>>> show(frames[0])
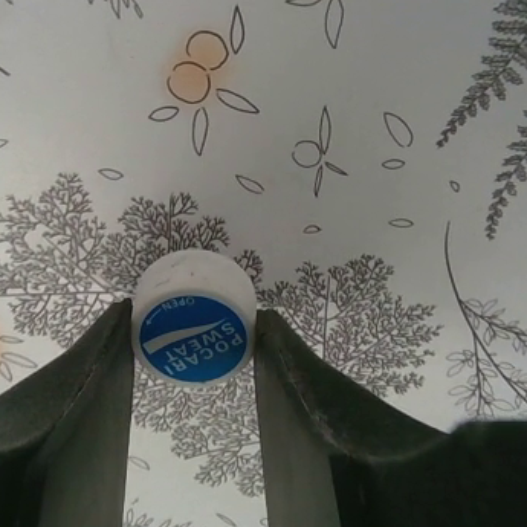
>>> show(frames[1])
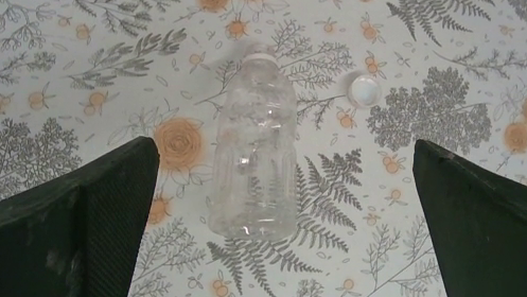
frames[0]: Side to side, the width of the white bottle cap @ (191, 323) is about 2.8 cm.
